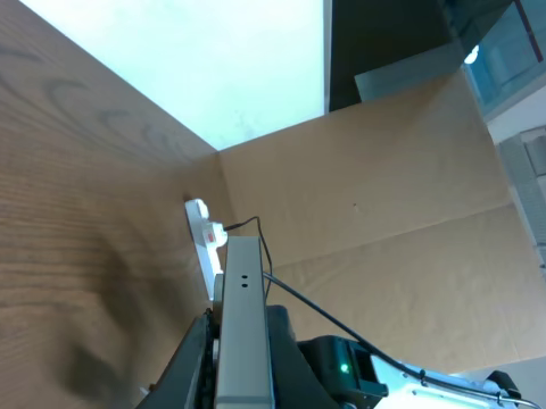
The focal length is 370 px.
<question>how far between the point at (314, 180) and the point at (325, 351)
[inches]</question>
<answer>30.9 inches.</answer>
<question>how far between the point at (324, 159) and the point at (27, 148)
[inches]</question>
<answer>34.9 inches.</answer>
<question>how far between the point at (460, 174) and the point at (481, 234)
[inches]</question>
<answer>6.9 inches.</answer>
<question>What's the camera's distance to the point at (27, 148)? [inches]</question>
<answer>13.5 inches.</answer>
<question>please estimate depth for the point at (460, 174)
[inches]</question>
<answer>41.9 inches.</answer>
<question>From where the camera is, is the point at (481, 234) the more distant one compared to the point at (132, 182)? True or false?</question>
<answer>True.</answer>
